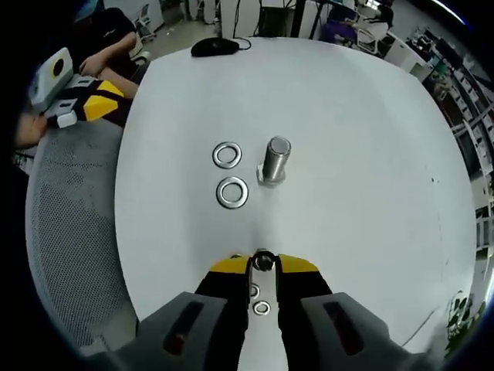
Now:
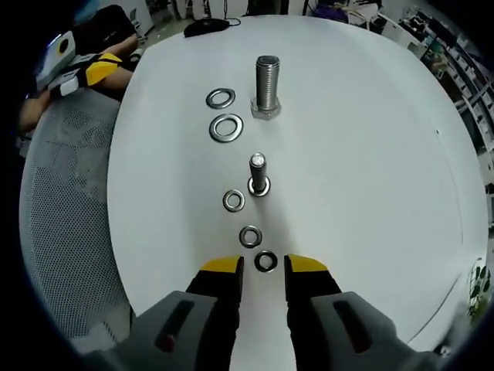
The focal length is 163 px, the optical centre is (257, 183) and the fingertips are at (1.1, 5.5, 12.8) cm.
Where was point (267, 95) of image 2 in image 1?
[274, 171]
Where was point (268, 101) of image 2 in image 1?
[274, 175]
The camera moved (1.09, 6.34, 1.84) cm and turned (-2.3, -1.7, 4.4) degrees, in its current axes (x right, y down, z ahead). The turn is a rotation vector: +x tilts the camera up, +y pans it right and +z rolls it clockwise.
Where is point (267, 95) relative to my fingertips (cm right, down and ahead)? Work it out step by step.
In image 1: (274, 171)
Lens distortion: too large to triangulate
Estimated depth ≈ 13.6 cm
Right of the camera ≈ 0.9 cm
Down from the camera ≈ -8.2 cm
Offset = (right, down, depth) − fingertips = (0.9, -8.2, 13.6) − (1.1, 5.5, 12.8) = (-0.2, -13.7, 0.8) cm
Between the fingers? no
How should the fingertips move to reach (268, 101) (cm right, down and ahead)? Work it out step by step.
In image 1: (274, 175)
Lens distortion: too large to triangulate
Estimated depth ≈ 14.4 cm
Right of the camera ≈ 1.0 cm
Down from the camera ≈ -8.0 cm
Offset = (right, down, depth) − fingertips = (1.0, -8.0, 14.4) − (1.1, 5.5, 12.8) = (-0.1, -13.5, 1.6) cm
Between the fingers? no
